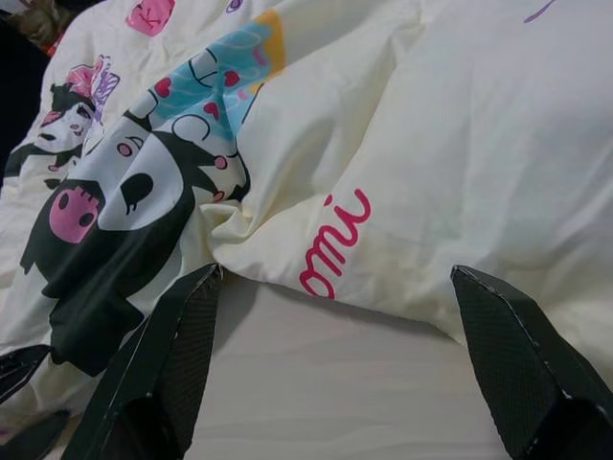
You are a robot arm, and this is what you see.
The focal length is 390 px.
**What's the range from the camera to the spot at pixel (x=240, y=32)? A rough figure will do.**
Depth: 28 cm.

**camera to the spot at pixel (x=457, y=143) distance pls
A rough figure will do.**
17 cm, roughly.

**What distance is the spot at pixel (x=350, y=172) from the camera at? A rough figure will do.**
20 cm.

**Less than 8 cm from the camera: is that where the spot at pixel (x=460, y=154) is?**
No

